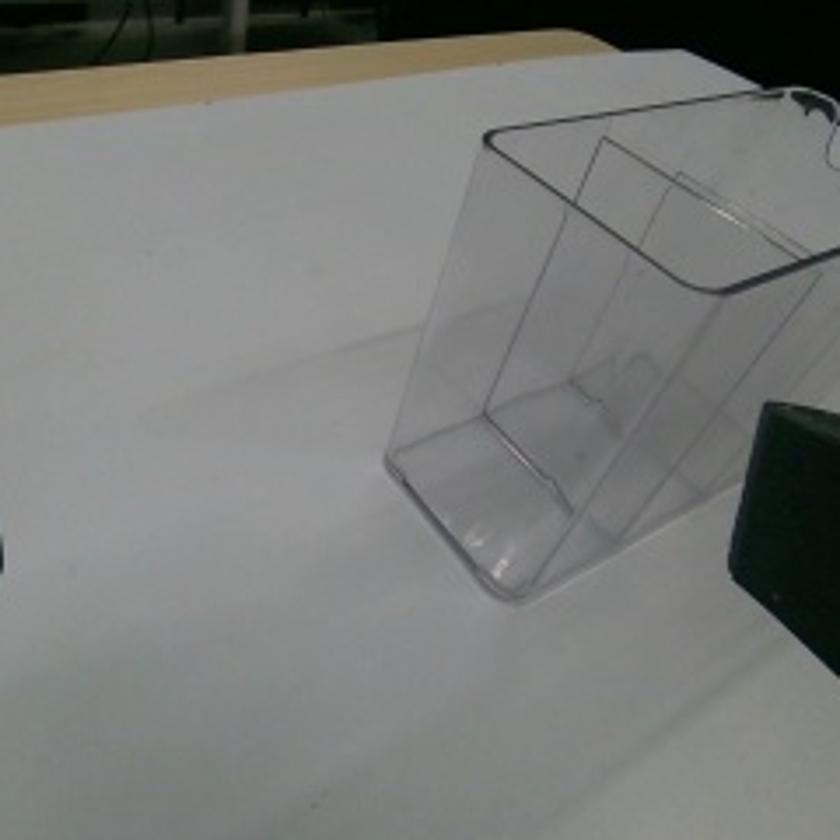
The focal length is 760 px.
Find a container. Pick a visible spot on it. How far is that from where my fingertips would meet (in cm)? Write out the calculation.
Where the fingertips would meet: at (383, 434), depth ≈ 11.2 cm
Container: at (638, 400), depth ≈ 14.8 cm
Ahead = object depth − fingertip depth = 14.8 − 11.2 = 3.6 cm
Right of the fingertips ≈ 5.3 cm
Down from the fingertips ≈ -0.6 cm
Total distance = √(ahead² + right² + down²) = √(3.6² + 5.3² + (-0.6)²) = 6.4 cm
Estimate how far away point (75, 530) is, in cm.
19.7
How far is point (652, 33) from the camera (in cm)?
89.3
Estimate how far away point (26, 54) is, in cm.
172.9
